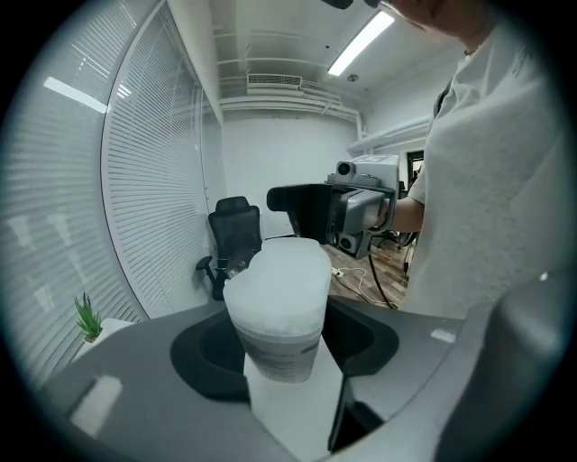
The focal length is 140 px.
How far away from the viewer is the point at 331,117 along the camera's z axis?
8.221ft

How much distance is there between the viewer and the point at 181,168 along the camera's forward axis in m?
0.77

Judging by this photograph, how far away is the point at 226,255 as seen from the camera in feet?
3.91

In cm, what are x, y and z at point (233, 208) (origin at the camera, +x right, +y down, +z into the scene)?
(-53.2, -20.9, 125.6)

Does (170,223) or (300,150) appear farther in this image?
(300,150)

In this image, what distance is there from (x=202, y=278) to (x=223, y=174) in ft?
5.74

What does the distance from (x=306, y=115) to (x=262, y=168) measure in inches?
61.56

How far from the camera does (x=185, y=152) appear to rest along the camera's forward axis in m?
0.80

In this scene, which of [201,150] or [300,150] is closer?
[201,150]

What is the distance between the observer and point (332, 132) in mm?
2597

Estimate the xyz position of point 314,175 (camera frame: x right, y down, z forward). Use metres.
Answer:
(0.556, -1.168, 2.745)

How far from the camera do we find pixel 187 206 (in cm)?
86.2

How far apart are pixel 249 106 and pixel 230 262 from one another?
8.526ft

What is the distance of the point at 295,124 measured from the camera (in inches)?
94.89

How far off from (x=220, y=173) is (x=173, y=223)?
1492 mm

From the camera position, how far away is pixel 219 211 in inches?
47.75

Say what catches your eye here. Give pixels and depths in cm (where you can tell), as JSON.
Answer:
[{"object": "container", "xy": [277, 311]}, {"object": "black office chair", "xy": [233, 239], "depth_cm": 123.0}]

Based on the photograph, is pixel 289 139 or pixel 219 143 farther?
pixel 289 139
